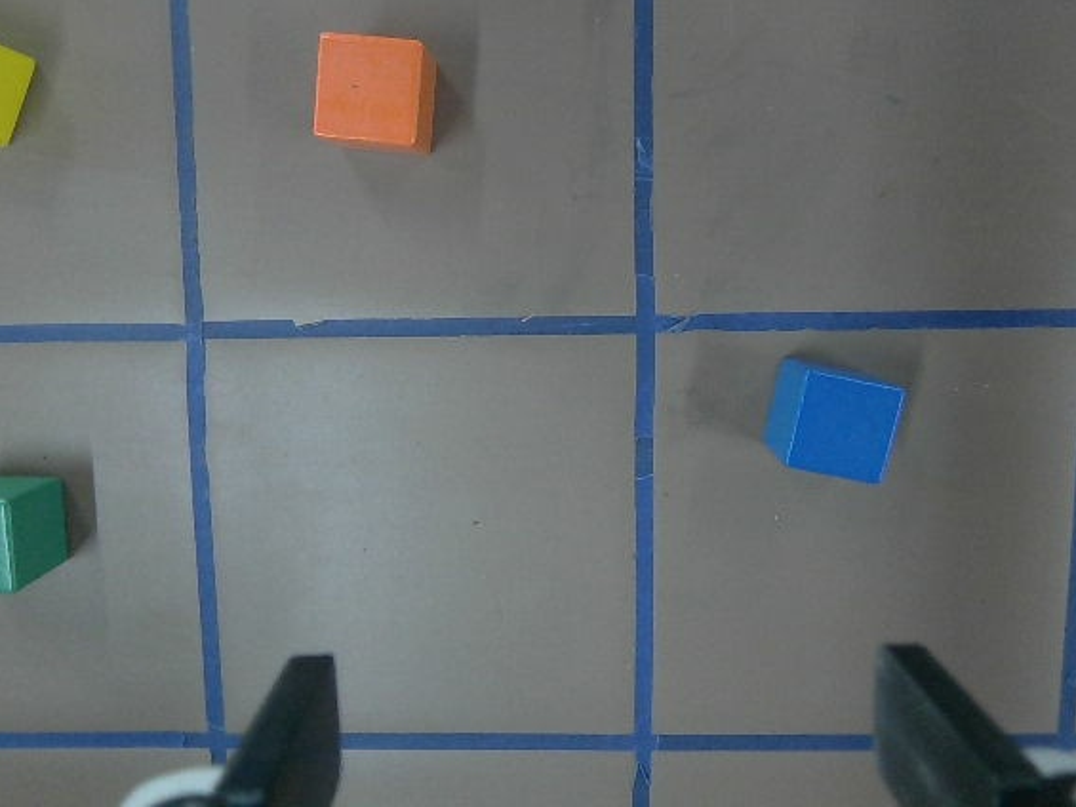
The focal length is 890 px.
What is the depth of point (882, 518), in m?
0.484
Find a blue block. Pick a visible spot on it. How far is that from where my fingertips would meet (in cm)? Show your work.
Where the fingertips would meet: at (600, 668), depth ≈ 16.0 cm
Blue block: at (833, 417), depth ≈ 42.6 cm
Forward = object depth - fingertip depth = 42.6 - 16.0 = 26.6 cm
Right of the fingertips ≈ 13.1 cm
Down from the fingertips ≈ -2.5 cm
Distance = √(forward² + right² + down²) = √(26.6² + 13.1² + (-2.5)²) = 29.8 cm
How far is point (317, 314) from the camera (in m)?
0.481
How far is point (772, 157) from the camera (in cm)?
46.3
